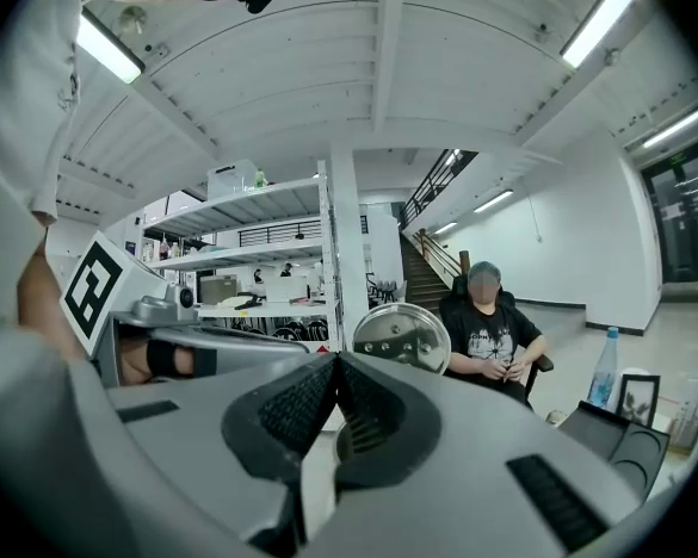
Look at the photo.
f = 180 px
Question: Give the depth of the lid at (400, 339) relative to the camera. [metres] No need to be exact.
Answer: 0.21 m.

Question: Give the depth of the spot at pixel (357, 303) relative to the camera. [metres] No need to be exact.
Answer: 1.48 m.

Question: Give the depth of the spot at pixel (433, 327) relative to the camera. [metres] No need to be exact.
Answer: 0.20 m.

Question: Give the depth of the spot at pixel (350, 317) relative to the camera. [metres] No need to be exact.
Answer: 1.48 m.

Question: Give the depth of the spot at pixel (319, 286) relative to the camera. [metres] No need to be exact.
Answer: 1.60 m.

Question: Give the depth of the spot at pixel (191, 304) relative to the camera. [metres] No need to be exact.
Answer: 0.14 m.

